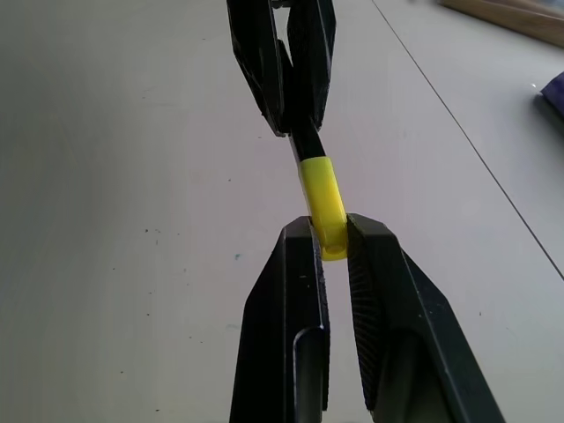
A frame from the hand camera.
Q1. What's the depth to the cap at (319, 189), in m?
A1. 0.103 m.

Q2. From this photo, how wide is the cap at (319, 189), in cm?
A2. 1.0 cm.

